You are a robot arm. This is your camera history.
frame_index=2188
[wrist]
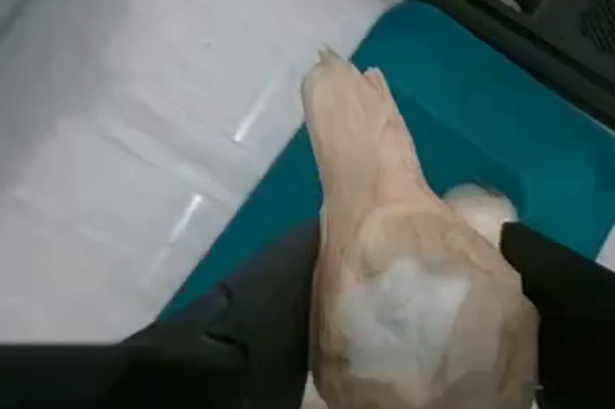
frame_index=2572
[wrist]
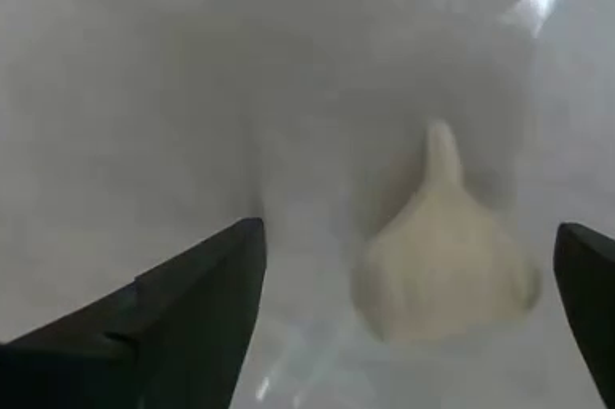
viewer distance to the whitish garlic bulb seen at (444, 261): 9.5 centimetres.
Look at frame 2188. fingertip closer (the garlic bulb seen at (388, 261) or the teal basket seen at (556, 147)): The garlic bulb.
